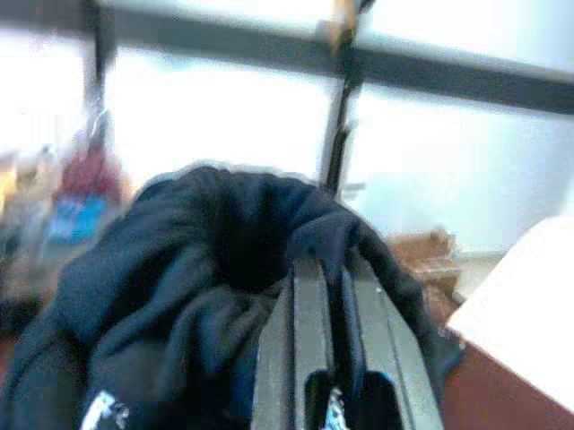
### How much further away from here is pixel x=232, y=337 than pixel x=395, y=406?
About 3.4 cm.

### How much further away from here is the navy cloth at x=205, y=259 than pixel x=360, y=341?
About 4.6 cm.

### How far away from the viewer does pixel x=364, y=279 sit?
About 8.4 cm.

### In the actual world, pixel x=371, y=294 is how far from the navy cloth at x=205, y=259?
About 5.7 cm.

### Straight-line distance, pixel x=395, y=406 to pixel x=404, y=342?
About 1.2 cm.

